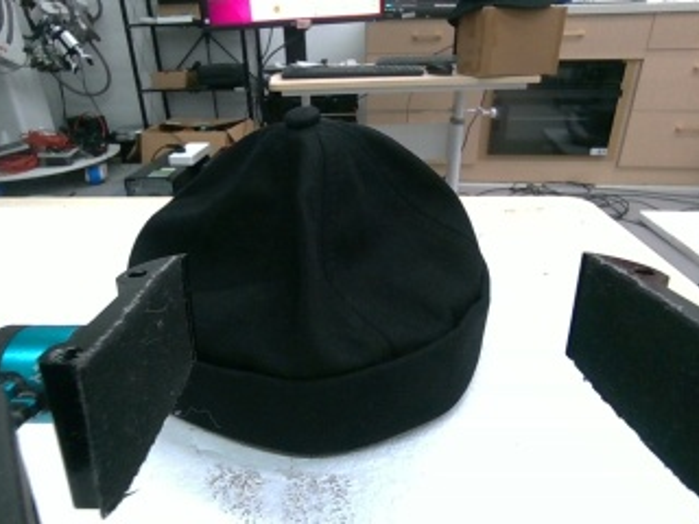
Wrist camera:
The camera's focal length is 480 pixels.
Between the spot at (75, 426) and the spot at (116, 44), the one that lies farther from the camera is the spot at (116, 44).
Measured point to point, the spot at (206, 472) and the spot at (110, 394) are 0.12 m apart.
The distance from the camera to the spot at (12, 134) is 2.58 m.
The camera is separated from the spot at (110, 394) by 0.07 m.
For the spot at (514, 138) versus the spot at (206, 472), the deeper object is the spot at (514, 138).
distance from the spot at (12, 134) to the spot at (129, 49) is roughly 0.83 m
Taking depth into account, the spot at (116, 44) and the spot at (514, 138) are 2.51 m apart.
Along the camera's viewing axis, the spot at (129, 49) is 2.79 m out.
